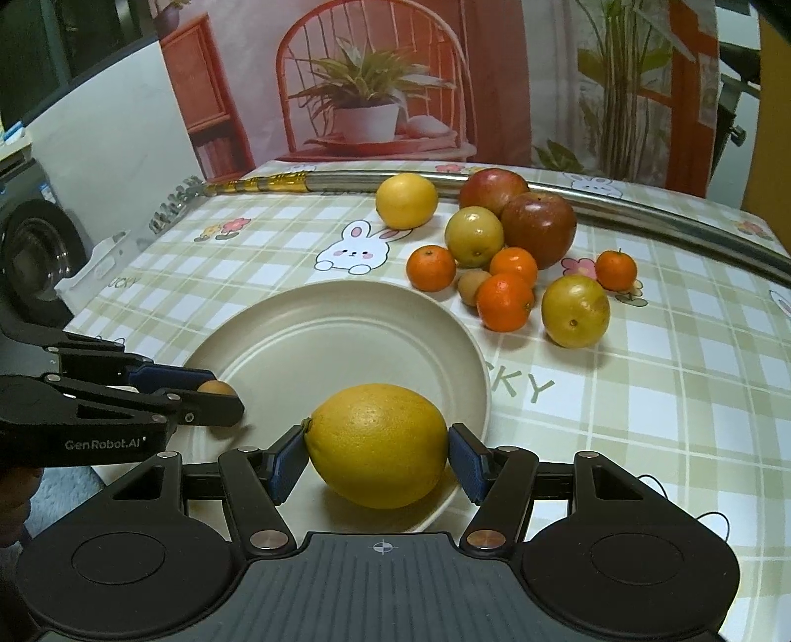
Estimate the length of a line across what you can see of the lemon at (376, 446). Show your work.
True size: about 4.8 cm
Opposite edges: (374, 384), (379, 509)
Size in the image = sqrt((379 - 374)^2 + (509 - 384)^2) = 125 px
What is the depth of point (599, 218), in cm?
31.5
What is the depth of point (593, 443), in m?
0.172
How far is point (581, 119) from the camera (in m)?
0.510
